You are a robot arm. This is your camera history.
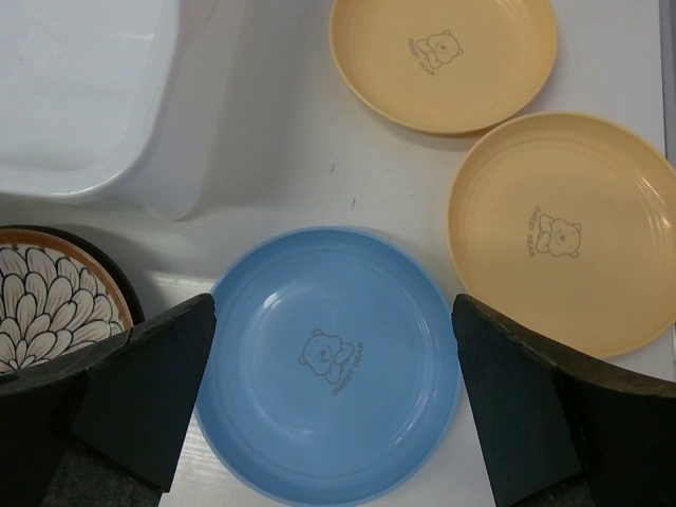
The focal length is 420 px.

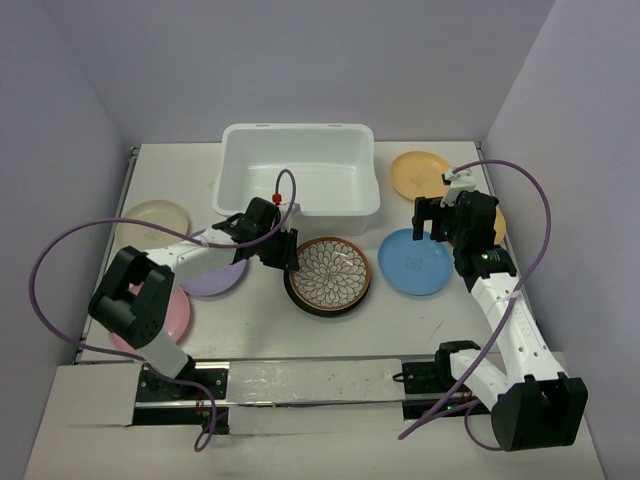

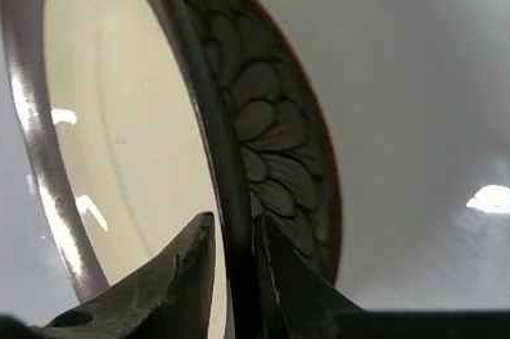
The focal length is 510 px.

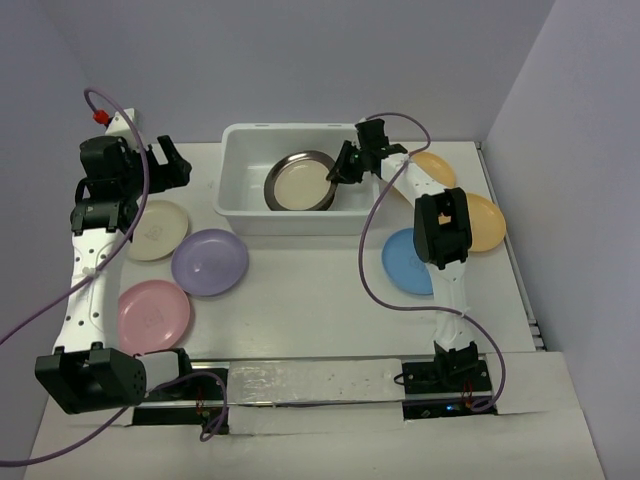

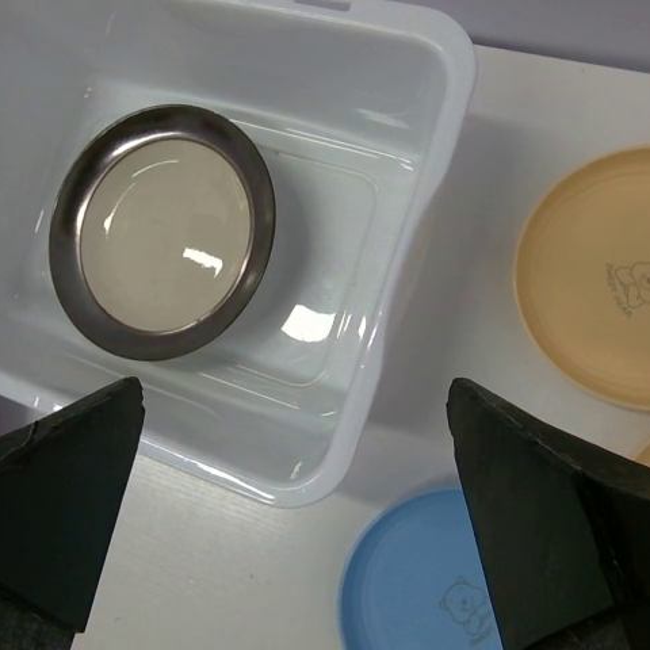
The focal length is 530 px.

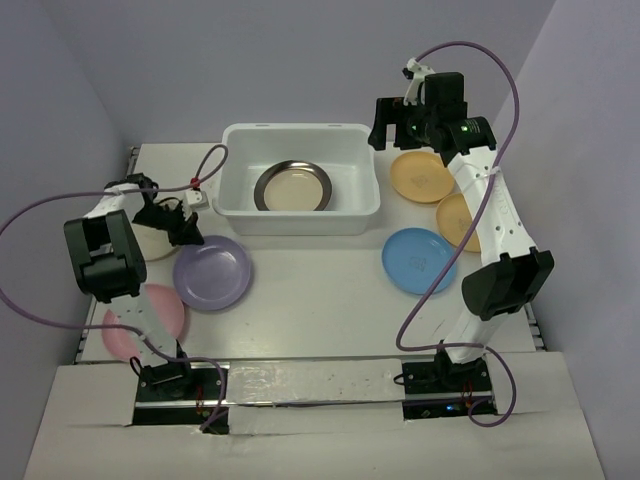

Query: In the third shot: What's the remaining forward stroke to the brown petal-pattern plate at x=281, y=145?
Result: ~51 millimetres
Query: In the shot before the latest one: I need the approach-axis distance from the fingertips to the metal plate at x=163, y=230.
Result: ~294 millimetres
